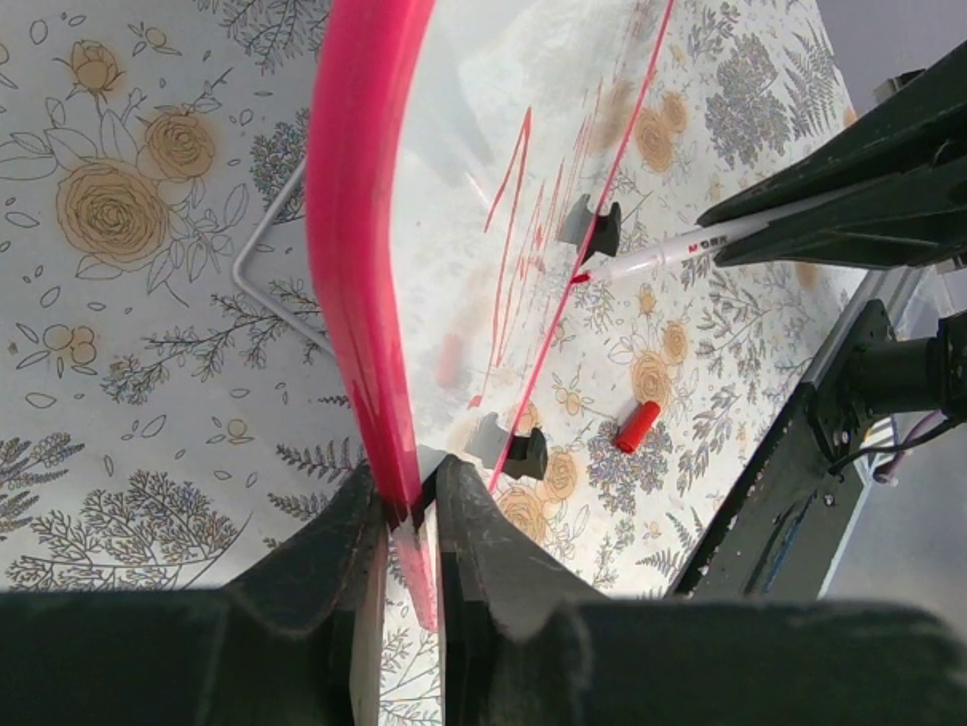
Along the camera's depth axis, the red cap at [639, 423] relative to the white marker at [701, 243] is farther.
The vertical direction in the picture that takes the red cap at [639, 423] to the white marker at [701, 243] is up.
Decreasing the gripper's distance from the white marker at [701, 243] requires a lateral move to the right.
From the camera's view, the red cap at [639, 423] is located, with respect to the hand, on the right.
